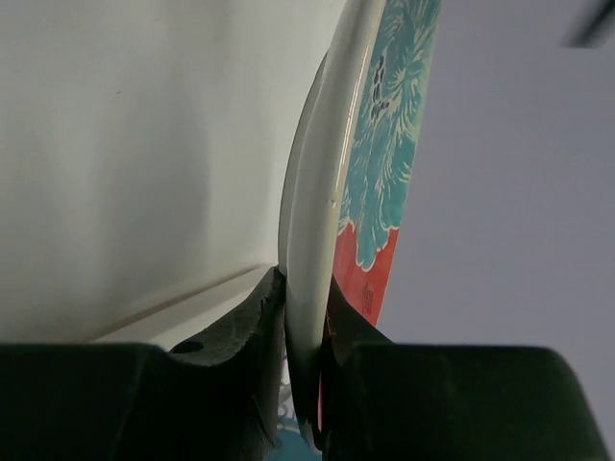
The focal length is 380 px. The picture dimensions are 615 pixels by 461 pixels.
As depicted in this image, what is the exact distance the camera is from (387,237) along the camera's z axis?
0.223m

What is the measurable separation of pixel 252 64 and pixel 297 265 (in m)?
0.330

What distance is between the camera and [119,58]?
269 mm

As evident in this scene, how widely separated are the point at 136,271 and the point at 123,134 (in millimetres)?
122

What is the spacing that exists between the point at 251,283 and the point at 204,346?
368mm

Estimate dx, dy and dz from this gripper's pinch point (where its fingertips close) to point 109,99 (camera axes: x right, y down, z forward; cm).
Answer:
(-14.4, -11.2, 12.3)

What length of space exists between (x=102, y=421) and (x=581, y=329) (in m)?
0.632

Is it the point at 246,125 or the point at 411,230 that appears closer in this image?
the point at 246,125

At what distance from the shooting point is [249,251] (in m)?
0.466

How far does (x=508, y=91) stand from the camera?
494mm

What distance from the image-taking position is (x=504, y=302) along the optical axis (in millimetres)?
564

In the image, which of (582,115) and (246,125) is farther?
(582,115)

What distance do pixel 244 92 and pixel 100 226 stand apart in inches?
7.29

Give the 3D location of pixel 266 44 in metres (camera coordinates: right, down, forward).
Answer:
(-0.049, -0.187, 0.382)

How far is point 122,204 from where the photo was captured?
1.004 feet

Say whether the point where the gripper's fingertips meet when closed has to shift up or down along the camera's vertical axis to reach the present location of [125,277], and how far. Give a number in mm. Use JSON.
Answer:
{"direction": "down", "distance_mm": 24}

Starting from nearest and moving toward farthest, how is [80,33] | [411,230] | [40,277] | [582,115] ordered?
[80,33], [40,277], [582,115], [411,230]

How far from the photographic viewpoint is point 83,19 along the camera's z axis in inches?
9.55

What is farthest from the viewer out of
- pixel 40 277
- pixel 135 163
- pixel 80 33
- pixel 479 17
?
pixel 479 17

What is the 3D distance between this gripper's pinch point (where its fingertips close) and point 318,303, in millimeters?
49

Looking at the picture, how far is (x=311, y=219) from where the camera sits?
9.6 centimetres

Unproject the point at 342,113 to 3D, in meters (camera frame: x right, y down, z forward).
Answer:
(0.007, -0.029, 0.095)

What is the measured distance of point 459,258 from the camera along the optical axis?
1.914ft

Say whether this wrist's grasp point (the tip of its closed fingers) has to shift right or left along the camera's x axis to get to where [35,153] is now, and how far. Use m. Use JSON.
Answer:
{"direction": "left", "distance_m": 0.178}

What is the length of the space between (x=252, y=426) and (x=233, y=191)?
1.165 feet

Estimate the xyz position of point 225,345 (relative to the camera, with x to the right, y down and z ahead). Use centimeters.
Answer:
(-1.8, 2.3, 7.5)

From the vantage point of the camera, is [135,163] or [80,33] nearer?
[80,33]
